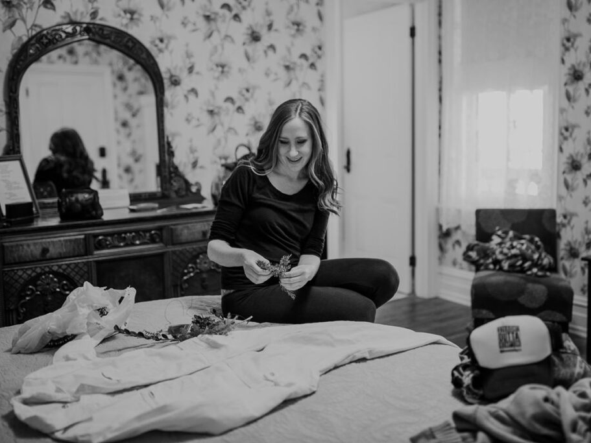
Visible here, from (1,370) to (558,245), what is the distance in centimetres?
330

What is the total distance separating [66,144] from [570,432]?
3.06m

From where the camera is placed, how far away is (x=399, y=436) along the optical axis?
1316 millimetres

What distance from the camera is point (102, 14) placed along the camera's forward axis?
363 centimetres

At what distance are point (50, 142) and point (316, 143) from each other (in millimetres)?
1793

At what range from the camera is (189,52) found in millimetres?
3944

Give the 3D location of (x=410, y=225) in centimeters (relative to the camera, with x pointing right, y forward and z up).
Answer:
(84, 478, -3)

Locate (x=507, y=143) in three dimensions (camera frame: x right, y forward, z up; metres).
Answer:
(1.34, 4.15, 0.49)

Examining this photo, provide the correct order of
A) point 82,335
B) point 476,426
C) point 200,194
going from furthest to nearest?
point 200,194, point 82,335, point 476,426

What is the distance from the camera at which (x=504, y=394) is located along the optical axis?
1.43m

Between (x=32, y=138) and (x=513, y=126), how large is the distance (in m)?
2.85

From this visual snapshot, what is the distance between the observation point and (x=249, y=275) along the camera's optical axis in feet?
7.05

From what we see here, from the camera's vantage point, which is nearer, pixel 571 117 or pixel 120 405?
pixel 120 405

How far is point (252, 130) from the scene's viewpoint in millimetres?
4238

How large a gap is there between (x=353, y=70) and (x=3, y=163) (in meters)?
2.78

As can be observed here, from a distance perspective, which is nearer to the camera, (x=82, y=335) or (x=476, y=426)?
(x=476, y=426)

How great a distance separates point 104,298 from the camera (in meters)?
2.06

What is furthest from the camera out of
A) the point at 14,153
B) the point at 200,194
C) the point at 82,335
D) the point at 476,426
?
the point at 200,194

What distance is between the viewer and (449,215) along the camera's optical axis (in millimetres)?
4570

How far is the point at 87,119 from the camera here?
362 cm

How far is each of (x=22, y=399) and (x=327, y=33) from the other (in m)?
3.55

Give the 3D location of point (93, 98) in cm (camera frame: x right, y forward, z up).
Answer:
(-113, 365, 69)

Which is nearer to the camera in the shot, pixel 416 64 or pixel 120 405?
pixel 120 405
